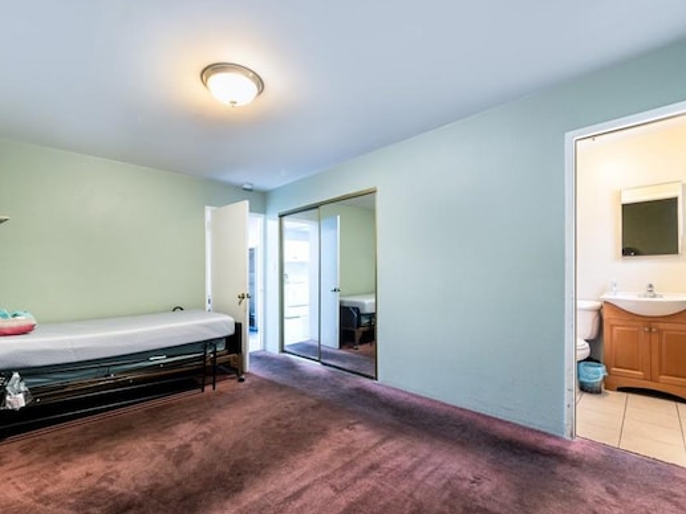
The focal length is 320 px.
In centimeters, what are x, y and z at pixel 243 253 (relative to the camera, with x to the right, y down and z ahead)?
(-125, -4, 394)

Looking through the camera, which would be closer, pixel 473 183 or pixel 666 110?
pixel 666 110

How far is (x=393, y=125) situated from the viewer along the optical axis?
9.80 ft

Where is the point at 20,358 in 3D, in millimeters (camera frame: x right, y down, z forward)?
(-2464, 776, 2309)

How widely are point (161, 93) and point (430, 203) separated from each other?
241 centimetres

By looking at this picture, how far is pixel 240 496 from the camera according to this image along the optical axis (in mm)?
1689

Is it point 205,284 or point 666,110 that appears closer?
point 666,110

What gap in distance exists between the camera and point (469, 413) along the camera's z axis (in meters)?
2.73

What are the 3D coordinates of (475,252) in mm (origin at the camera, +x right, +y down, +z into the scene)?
(1132, -35, 2816)

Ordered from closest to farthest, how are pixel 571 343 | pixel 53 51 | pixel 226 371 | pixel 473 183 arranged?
pixel 53 51 → pixel 571 343 → pixel 473 183 → pixel 226 371

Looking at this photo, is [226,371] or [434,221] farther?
[226,371]

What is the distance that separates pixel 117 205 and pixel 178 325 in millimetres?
1755

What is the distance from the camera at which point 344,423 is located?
2573mm

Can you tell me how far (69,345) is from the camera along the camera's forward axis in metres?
2.51

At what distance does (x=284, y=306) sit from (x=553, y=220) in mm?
3688

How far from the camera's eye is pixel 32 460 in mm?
1990

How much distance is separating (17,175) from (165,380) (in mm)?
2550

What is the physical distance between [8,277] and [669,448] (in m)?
5.69

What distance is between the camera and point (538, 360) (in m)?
2.45

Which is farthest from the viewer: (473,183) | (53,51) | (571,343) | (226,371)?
(226,371)

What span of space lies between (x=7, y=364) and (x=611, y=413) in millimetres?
4847

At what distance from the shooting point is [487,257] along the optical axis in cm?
274

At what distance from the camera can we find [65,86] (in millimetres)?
2190
